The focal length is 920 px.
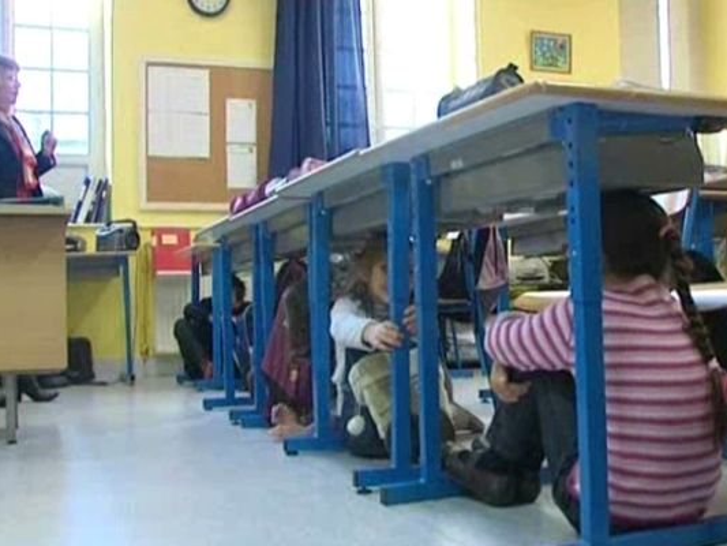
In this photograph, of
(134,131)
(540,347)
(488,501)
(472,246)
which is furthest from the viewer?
(134,131)

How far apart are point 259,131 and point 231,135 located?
0.56ft

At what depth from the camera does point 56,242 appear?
271 centimetres

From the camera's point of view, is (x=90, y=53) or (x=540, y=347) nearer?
(x=540, y=347)

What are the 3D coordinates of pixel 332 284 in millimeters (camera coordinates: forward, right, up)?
(2652, -90, -33)

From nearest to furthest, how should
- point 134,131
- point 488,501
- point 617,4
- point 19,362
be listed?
point 488,501 < point 19,362 < point 134,131 < point 617,4

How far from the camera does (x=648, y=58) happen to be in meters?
6.05

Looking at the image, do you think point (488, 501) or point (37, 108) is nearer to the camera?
point (488, 501)

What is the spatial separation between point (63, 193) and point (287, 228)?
2.83 meters

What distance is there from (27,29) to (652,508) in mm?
4931

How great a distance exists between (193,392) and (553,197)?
287 centimetres

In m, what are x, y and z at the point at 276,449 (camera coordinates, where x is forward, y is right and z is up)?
(2.46, -0.23, -0.47)

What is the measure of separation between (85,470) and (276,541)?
2.92 feet

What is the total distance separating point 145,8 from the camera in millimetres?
5273

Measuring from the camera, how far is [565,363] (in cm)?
136

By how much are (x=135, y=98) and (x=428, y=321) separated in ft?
12.6

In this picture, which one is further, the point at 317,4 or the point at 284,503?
the point at 317,4

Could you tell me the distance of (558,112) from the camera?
1313 millimetres

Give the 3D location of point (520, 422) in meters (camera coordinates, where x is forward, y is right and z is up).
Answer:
(1.63, 0.28, -0.26)

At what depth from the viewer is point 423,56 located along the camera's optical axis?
19.9ft

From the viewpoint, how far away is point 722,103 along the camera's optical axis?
4.33 ft

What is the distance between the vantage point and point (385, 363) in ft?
7.45

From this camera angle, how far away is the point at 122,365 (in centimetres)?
517
